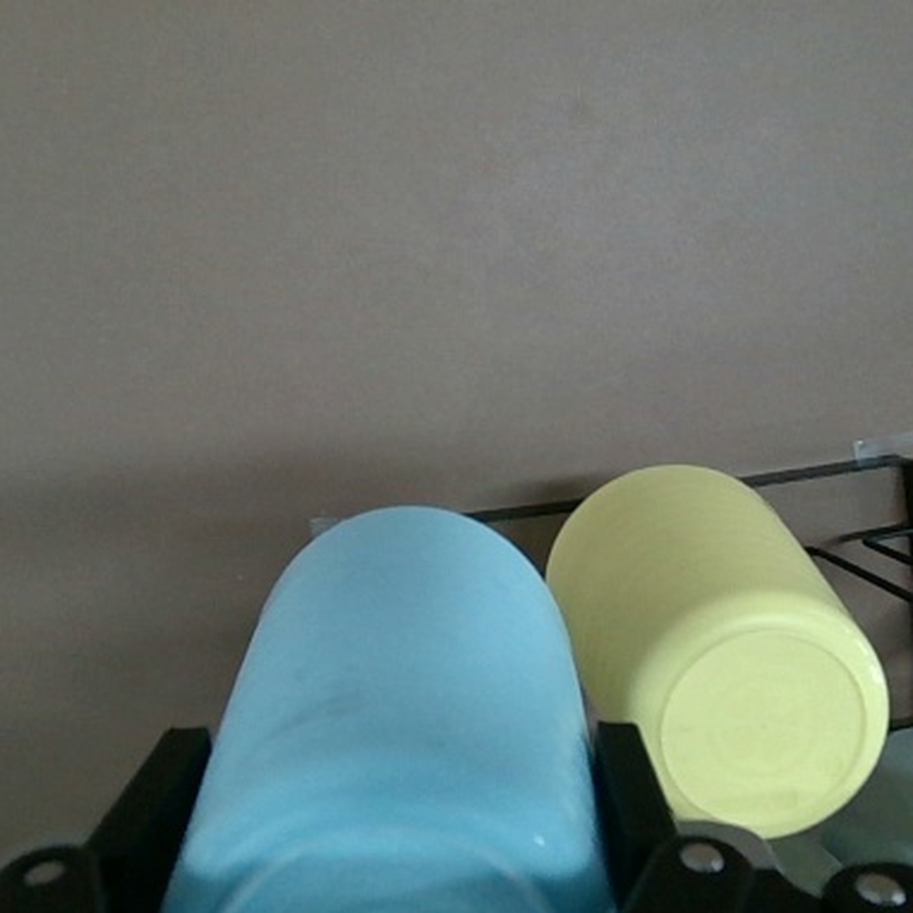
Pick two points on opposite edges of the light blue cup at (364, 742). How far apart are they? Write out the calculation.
Real size ≈ 5.2 cm
Endpoints: (216, 742), (585, 742)
Apparent size = 585 − 216 = 369 px
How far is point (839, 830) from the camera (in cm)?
26.8
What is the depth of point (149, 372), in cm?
34.2
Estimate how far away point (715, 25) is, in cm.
34.3
